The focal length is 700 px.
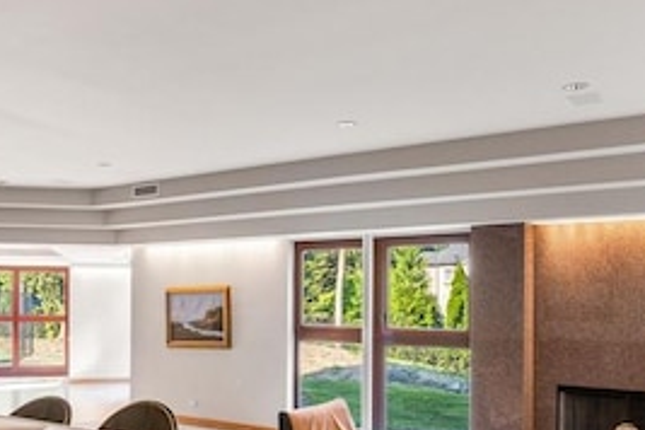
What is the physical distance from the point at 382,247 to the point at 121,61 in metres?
4.06

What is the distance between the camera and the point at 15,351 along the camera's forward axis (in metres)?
12.4

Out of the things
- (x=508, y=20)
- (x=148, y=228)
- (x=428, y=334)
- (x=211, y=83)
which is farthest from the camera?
(x=148, y=228)

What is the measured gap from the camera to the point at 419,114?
5.50 m

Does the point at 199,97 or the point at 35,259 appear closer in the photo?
the point at 199,97

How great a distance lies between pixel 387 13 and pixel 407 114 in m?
1.96

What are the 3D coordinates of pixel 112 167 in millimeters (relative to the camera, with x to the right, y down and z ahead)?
(-2242, -478, 7309)

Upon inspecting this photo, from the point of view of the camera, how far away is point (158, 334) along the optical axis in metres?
8.88

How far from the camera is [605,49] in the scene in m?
4.17

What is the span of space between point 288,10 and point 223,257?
531cm

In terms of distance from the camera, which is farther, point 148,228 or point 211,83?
point 148,228

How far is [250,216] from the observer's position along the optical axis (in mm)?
7802

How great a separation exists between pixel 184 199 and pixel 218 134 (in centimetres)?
234

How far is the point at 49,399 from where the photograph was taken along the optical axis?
13.3 ft

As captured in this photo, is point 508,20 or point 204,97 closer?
point 508,20

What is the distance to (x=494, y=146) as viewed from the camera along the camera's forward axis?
20.3ft

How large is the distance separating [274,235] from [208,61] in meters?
3.75

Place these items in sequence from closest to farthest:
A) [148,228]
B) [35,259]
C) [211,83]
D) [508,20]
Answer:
[508,20] < [211,83] < [148,228] < [35,259]

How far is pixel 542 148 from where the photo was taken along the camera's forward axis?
5.98 meters

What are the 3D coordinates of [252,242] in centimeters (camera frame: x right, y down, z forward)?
(-86, 35, 825)

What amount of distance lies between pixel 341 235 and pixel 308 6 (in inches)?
160

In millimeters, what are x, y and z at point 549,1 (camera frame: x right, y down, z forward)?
(1024, -962, 3492)

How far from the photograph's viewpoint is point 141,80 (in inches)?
175
